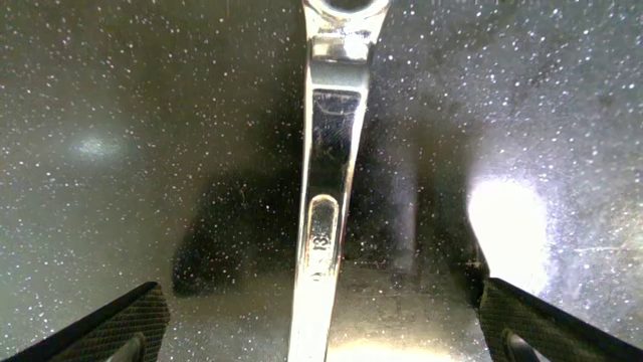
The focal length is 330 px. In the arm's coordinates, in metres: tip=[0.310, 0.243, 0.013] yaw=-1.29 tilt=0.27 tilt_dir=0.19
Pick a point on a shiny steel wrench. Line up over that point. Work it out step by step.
Shiny steel wrench: at (327, 202)
Where the gripper would land: (316, 293)
Error right in the image ≈ 0.003 m
Error up in the image ≈ 0.029 m
Image right, in the arm's axes = (cos(yaw), sin(yaw)) = (cos(-1.29), sin(-1.29)) = (0.277, -0.961)
Image up, in the arm's axes = (-sin(yaw), cos(yaw)) = (0.961, 0.277)
Move = error right × image right + error up × image up = 0.003 × (0.277, -0.961) + 0.029 × (0.961, 0.277) = (0.029, 0.005) m
Target = tip + move = (0.310, 0.243) + (0.029, 0.005) = (0.339, 0.248) m
Length of the move = √(0.029² + 0.005²) = 0.029 m
Lined up already (within 0.02 m)? 0.029 ≥ 0.02, so no
